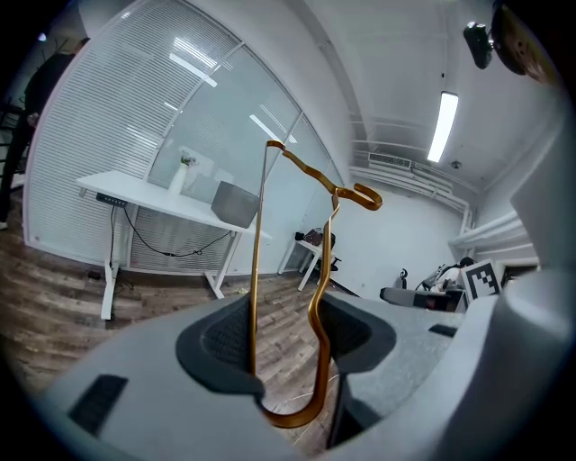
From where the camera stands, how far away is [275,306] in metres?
1.483

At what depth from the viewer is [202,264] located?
1357mm

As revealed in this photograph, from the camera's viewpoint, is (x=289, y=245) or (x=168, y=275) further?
(x=289, y=245)

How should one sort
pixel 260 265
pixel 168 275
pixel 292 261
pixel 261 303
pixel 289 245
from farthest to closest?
pixel 292 261 → pixel 289 245 → pixel 260 265 → pixel 261 303 → pixel 168 275

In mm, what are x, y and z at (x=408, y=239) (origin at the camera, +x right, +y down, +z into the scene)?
(2813, 262, 2514)

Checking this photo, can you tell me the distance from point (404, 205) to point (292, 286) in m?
3.228

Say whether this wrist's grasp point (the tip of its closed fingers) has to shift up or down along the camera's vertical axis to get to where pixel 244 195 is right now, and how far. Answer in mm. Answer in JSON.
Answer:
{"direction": "up", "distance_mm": 255}

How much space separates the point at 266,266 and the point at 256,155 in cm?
168.5

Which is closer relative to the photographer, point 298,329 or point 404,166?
point 298,329

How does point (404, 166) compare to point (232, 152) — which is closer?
point (232, 152)

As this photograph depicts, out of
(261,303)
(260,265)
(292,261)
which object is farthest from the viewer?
(292,261)

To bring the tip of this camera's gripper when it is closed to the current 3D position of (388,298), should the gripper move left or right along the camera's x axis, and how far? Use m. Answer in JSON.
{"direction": "right", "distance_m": 0.158}

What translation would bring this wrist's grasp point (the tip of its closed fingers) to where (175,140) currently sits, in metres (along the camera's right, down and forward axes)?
(-0.881, -0.736, 0.662)

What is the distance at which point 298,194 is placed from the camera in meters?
2.109

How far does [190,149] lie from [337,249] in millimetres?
3413

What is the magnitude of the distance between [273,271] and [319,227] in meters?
1.476

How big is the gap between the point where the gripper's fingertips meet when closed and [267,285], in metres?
1.957

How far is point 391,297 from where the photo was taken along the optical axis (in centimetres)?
17.4

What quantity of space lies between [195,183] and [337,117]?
8.770 feet

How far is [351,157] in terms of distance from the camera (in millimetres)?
3036

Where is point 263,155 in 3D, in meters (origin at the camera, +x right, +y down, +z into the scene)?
(-0.262, -0.816, 1.408)

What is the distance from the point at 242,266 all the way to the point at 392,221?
3.397m

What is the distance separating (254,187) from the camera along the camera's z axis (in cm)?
149.5

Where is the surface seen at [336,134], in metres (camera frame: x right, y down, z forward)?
(0.956, -1.800, 2.229)

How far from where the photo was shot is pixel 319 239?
233.0 centimetres

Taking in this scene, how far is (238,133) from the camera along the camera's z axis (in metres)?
1.111

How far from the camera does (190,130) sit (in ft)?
2.677
